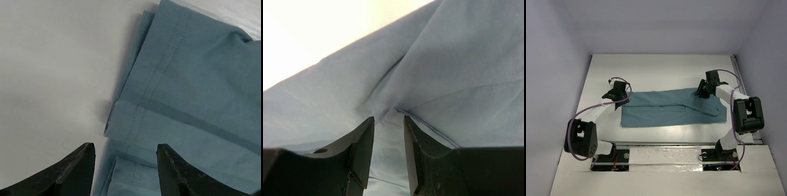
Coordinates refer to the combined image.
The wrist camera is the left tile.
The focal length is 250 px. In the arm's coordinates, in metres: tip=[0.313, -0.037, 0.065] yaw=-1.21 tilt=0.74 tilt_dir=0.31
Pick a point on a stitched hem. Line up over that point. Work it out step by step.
Stitched hem: at (139, 115)
Spot straight below the gripper: (124, 133)
Error right in the image ~ 0.011 m
Error up in the image ~ 0.015 m
Image right, in the arm's axes = (cos(yaw), sin(yaw)) = (cos(-1.21), sin(-1.21)) = (0.353, -0.936)
Image up, in the arm's axes = (-sin(yaw), cos(yaw)) = (0.936, 0.353)
Move = error right * image right + error up * image up = 0.011 * (0.353, -0.936) + 0.015 * (0.936, 0.353) = (0.018, -0.005) m
Goal = tip + move = (0.313, -0.037) + (0.018, -0.005) = (0.331, -0.042) m
Length of the move = sqrt(0.018**2 + (-0.005)**2) = 0.019 m
Lined up before the move (within 0.02 m)? 0.019 < 0.02, so yes
